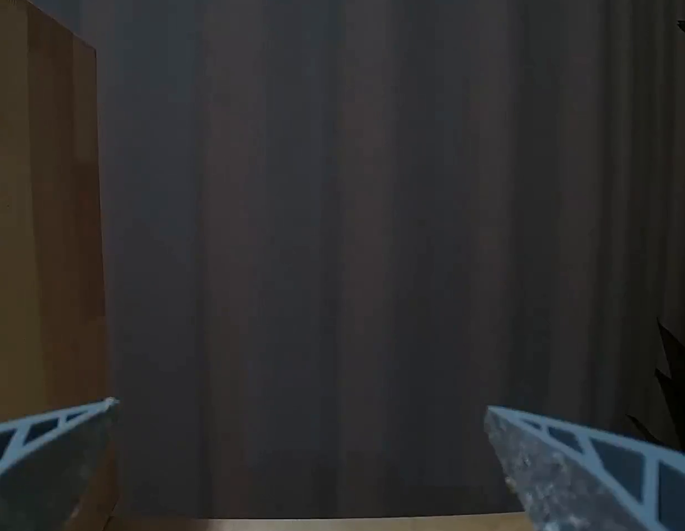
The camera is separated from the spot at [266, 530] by 0.433 metres.
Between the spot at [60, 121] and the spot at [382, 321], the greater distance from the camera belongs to the spot at [382, 321].
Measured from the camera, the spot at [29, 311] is 0.299 metres away.
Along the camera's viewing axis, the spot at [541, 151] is 0.962 metres out.
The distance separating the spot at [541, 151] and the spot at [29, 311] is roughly 0.885 metres.
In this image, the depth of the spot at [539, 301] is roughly 0.988 metres.
